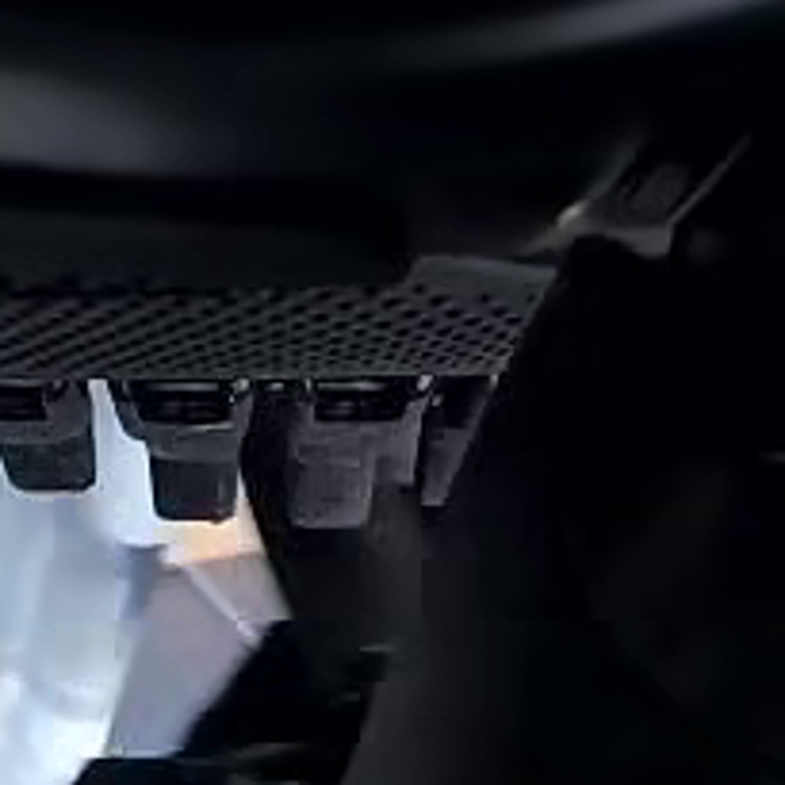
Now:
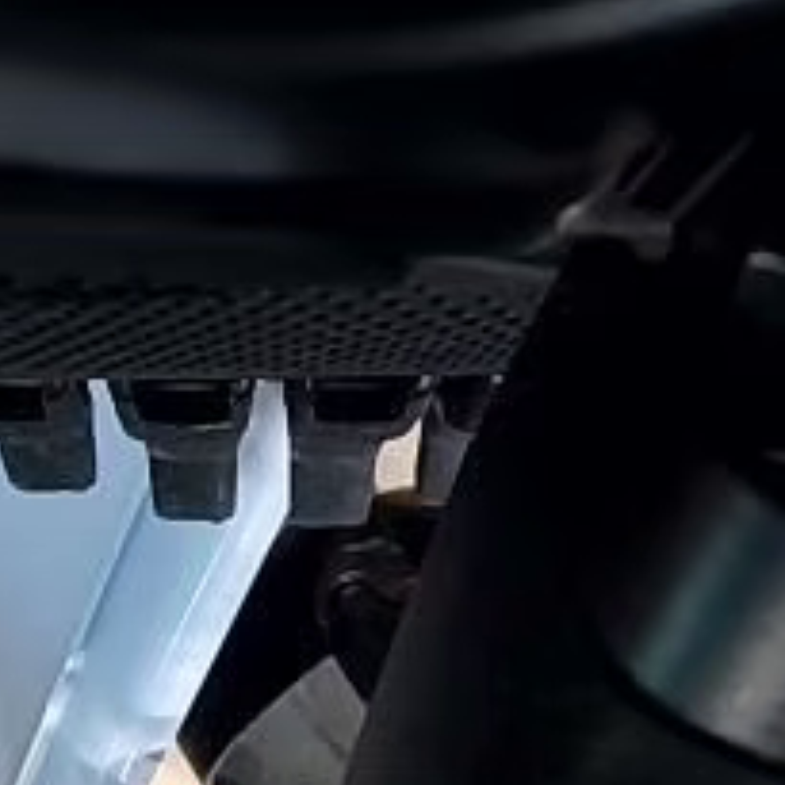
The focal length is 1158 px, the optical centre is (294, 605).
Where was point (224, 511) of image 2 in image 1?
on the gripper
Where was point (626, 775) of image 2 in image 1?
on the gripper
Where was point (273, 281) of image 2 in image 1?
on the gripper
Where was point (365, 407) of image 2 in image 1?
on the gripper
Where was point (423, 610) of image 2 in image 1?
on the gripper
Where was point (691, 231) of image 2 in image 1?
on the gripper
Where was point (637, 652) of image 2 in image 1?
on the gripper
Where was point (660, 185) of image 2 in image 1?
on the gripper
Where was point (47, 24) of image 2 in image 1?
on the gripper
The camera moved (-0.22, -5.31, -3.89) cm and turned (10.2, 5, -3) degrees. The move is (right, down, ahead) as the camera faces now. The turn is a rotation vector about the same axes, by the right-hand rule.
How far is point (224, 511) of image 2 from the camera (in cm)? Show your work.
Match in image 1: it moves with the camera, so can't triangulate
Depth by eye ≈ 17.3 cm
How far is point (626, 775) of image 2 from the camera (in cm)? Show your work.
Match in image 1: it moves with the camera, so can't triangulate
Depth by eye ≈ 6.0 cm
